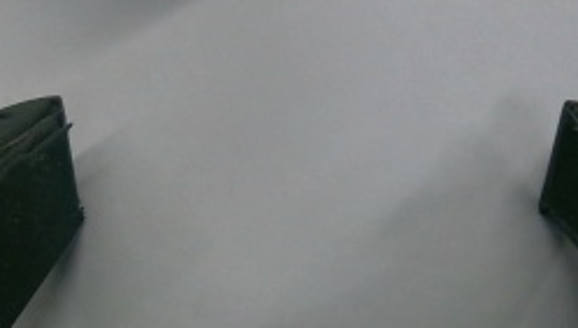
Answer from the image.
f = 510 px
Depth of the spot at pixel [47, 66] from the viewer?
Answer: 0.11 m, roughly.
Distance, the spot at pixel [121, 36] to the spot at pixel [449, 238]?
Answer: Around 0.08 m, point to point.
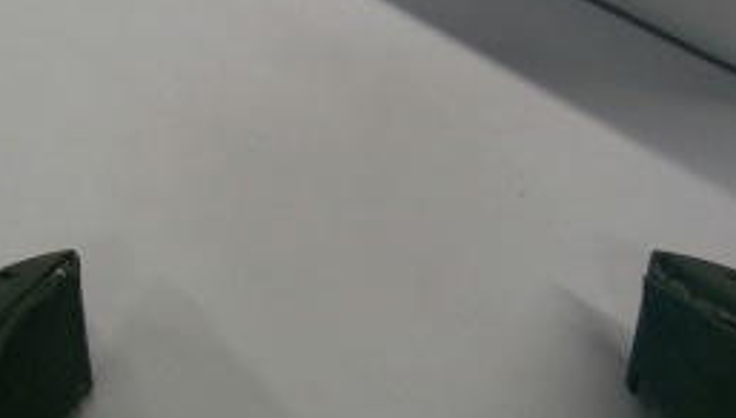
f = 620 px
Depth of the spot at pixel [124, 359] from the viewer?
Answer: 0.10 m, roughly.
Distance, the spot at pixel [7, 213] to the spot at pixel [302, 1]?
Answer: Around 0.08 m, point to point.
